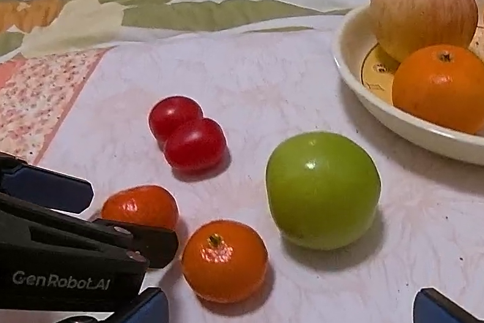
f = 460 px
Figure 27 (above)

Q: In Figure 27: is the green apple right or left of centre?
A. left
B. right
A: B
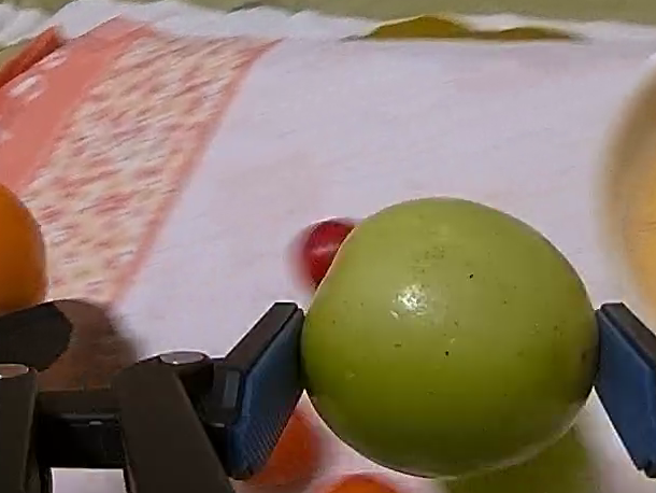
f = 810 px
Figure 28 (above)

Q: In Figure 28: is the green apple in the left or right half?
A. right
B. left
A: A
